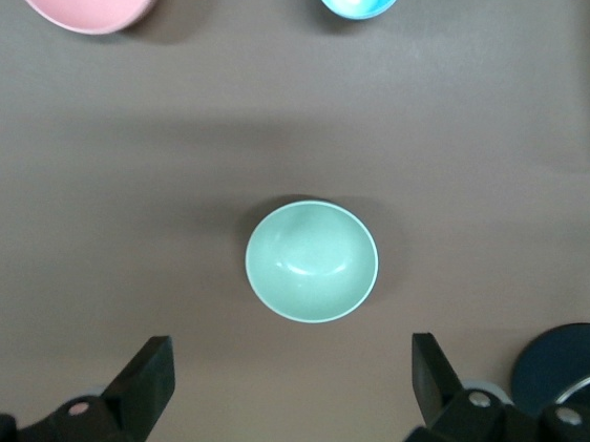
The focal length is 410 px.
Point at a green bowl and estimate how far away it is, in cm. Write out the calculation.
Position in the image: (311, 260)
Edge pixels: (245, 261), (378, 261)
Apparent span = 378 - 245 = 133 px
Actual span ≈ 14.2 cm
Depth = focal length * actual span / apparent span = 410 * 14.2 / 133 = 43.8 cm
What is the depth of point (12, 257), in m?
0.479
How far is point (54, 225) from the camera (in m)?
0.466
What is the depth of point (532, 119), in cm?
41.5
